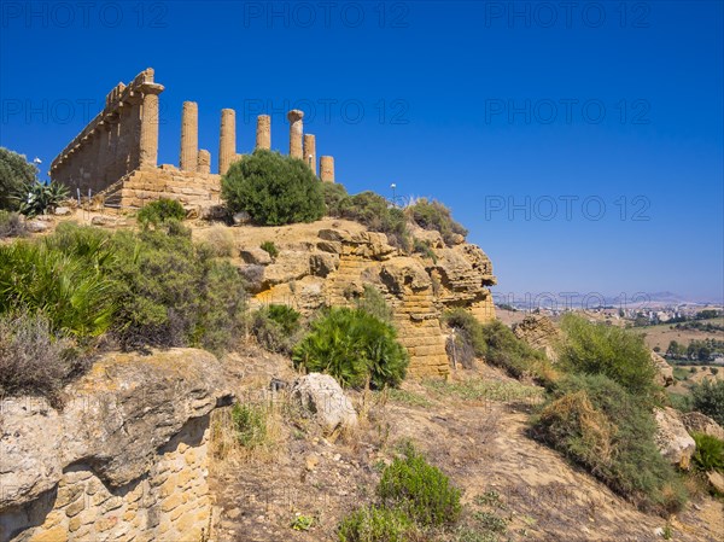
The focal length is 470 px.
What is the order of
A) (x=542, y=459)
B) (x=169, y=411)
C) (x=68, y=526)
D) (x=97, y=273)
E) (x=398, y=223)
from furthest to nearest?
1. (x=398, y=223)
2. (x=542, y=459)
3. (x=97, y=273)
4. (x=169, y=411)
5. (x=68, y=526)

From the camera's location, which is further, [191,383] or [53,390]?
[191,383]

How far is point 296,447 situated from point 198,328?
7.75ft

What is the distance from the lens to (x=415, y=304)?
45.8ft

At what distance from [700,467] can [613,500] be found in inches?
162

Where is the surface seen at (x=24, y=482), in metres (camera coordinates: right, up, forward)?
(-2.14, -1.34, 3.01)

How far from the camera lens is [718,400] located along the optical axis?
14711 mm

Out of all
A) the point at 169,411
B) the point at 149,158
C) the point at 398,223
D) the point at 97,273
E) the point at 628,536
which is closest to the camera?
the point at 169,411

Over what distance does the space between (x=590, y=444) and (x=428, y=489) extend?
13.7ft

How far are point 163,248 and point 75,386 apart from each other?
4035 mm

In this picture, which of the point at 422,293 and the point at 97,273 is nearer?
the point at 97,273

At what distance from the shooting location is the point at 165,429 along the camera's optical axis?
4070 mm

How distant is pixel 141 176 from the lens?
2069cm

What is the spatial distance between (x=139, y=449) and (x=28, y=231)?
11696 mm

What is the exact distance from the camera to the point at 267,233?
1611 centimetres

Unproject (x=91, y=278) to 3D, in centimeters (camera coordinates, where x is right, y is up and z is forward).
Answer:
(-262, -7, 458)

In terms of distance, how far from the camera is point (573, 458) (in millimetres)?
8148

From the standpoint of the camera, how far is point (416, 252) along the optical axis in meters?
18.1

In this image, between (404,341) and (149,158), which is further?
(149,158)

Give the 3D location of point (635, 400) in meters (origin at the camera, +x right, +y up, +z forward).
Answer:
(5.42, -2.56, 9.41)

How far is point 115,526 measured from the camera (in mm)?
3750

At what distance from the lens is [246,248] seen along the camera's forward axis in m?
13.7

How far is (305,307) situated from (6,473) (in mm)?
9767
